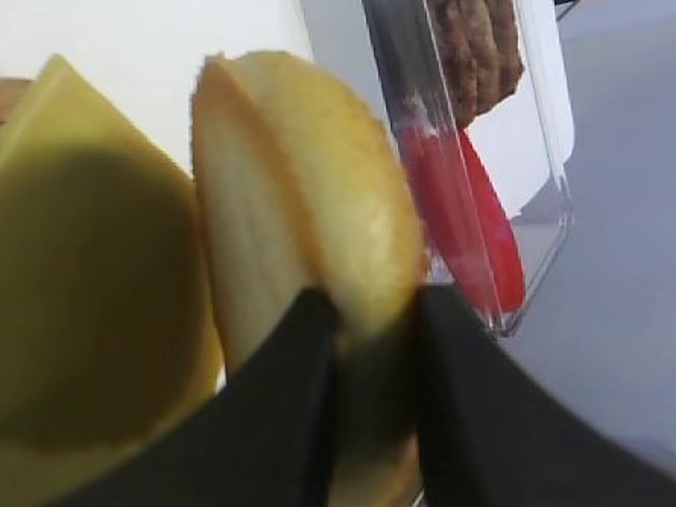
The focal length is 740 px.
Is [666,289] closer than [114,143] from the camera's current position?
No

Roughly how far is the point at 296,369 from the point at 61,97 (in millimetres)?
86

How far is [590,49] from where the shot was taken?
1.11 m

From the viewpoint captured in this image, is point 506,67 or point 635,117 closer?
point 506,67

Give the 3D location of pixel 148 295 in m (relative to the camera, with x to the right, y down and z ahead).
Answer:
(-0.042, 0.009, 0.166)

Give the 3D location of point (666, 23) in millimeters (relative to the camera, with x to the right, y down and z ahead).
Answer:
(463, -324, 1019)

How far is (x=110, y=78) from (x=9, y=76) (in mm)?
32

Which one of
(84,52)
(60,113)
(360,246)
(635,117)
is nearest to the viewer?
(360,246)

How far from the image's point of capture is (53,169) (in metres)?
0.14

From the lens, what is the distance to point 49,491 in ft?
0.48

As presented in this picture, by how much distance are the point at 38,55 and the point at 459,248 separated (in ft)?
0.63

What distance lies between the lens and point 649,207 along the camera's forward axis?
1250 mm

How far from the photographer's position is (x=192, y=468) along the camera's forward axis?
7.0cm

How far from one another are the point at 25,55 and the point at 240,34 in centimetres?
8.7

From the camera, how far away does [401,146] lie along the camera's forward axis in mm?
319

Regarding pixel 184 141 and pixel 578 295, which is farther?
pixel 578 295

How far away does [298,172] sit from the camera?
11.6 cm

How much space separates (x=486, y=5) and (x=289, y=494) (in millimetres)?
281

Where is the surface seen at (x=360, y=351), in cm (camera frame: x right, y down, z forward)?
(0.3, 1.4, 11.1)

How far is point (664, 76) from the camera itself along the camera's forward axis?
1097 millimetres

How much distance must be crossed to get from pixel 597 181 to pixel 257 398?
127.5 cm

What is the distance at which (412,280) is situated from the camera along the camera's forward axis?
0.376 feet

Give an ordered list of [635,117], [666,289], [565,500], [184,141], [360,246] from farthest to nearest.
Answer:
[666,289] > [635,117] > [184,141] > [360,246] > [565,500]
